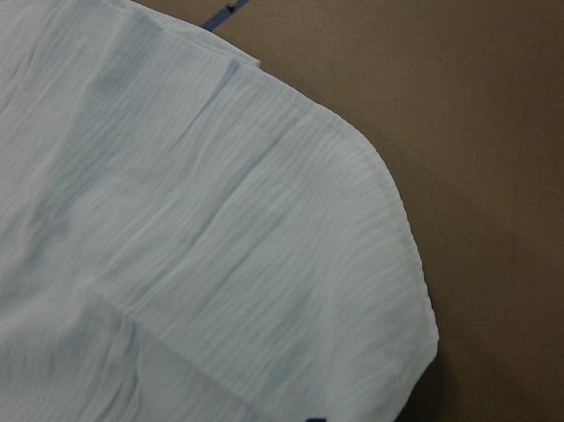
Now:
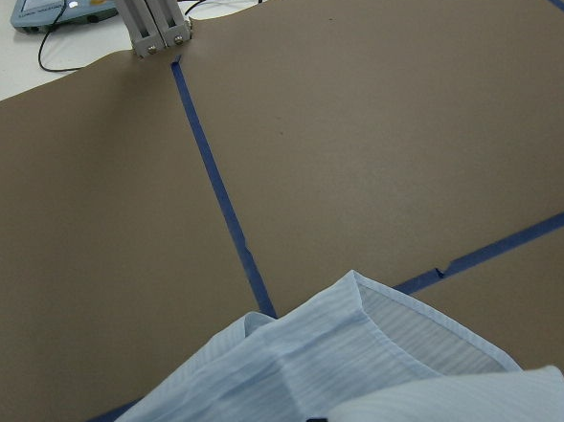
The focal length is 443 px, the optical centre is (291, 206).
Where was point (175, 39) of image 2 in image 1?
out of view
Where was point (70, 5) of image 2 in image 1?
out of view
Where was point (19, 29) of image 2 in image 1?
out of view
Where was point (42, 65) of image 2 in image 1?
out of view
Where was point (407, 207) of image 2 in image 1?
out of view
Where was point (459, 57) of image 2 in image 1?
out of view
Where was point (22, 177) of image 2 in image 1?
out of view
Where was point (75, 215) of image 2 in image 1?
out of view
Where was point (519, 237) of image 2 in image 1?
out of view
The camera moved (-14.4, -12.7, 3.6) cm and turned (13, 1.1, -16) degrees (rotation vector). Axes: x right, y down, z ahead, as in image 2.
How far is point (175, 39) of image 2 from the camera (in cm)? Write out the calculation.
Same point in image 1: out of view, so can't triangulate
Estimated depth ~ 48.6 cm
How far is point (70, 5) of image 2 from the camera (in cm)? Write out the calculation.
Same point in image 1: out of view, so can't triangulate
Estimated depth ~ 74.7 cm
